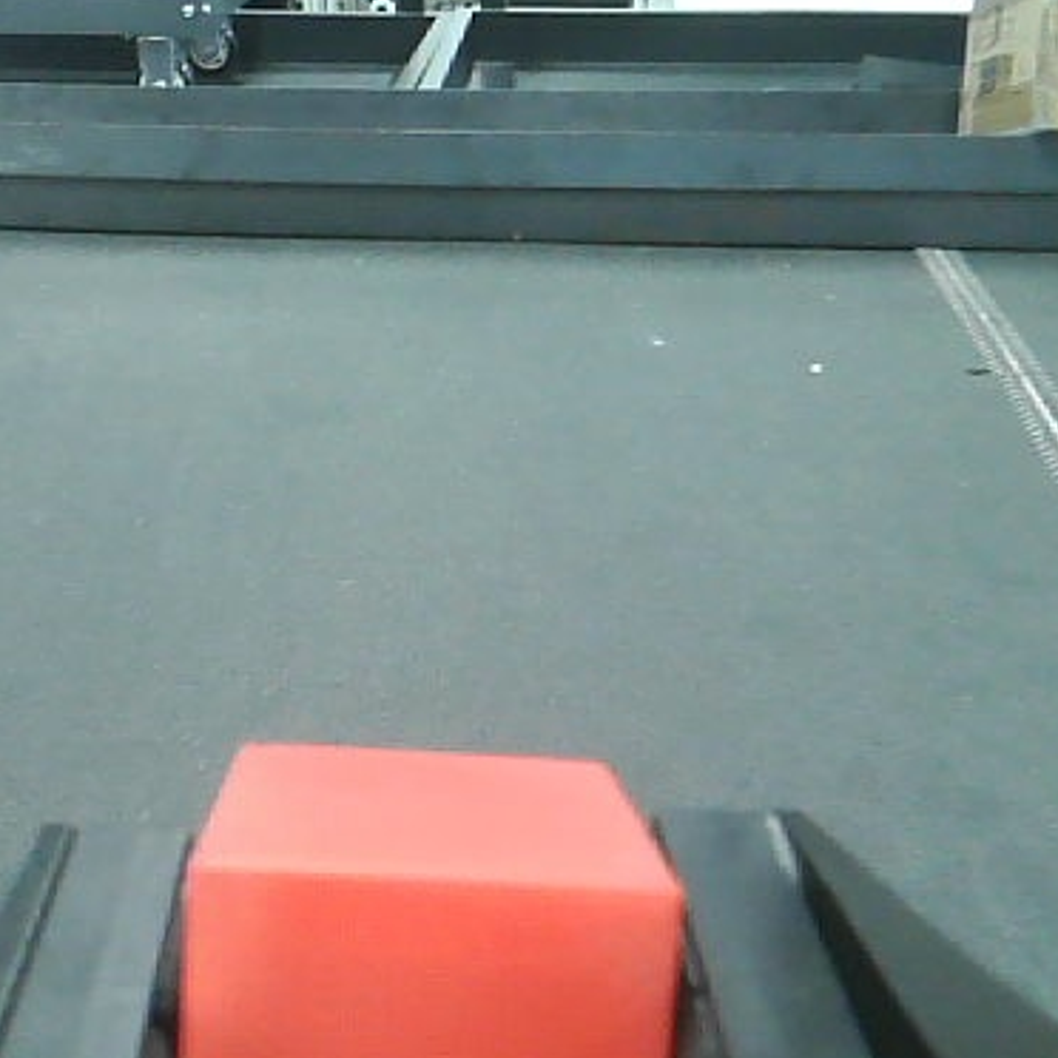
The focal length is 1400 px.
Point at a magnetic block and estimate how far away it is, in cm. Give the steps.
Location: (433, 939)
Endpoints: (183, 1002), (672, 1002)
Apparent span = 672 − 183 = 489 px
Actual span ≈ 3.1 cm
Depth = focal length × actual span ÷ apparent span = 1400 × 3.1 ÷ 489 = 8.9 cm
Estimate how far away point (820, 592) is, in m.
0.612
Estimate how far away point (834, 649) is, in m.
0.577
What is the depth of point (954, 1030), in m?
0.079
